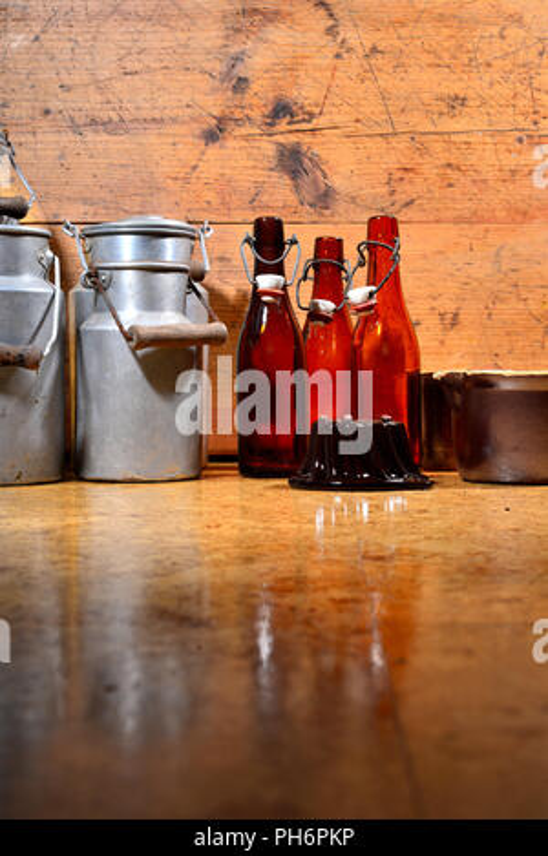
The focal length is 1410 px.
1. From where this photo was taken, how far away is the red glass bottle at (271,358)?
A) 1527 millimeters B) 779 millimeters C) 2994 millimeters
A)
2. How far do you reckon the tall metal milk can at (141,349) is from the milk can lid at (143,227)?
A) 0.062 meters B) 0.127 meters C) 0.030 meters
B)
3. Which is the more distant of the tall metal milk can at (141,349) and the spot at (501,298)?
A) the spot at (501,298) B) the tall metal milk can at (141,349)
A)
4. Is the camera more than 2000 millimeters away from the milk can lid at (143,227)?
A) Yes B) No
B)
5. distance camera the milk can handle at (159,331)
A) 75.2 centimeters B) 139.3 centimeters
B)
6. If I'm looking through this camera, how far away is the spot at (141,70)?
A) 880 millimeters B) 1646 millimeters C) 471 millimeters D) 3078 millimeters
B)
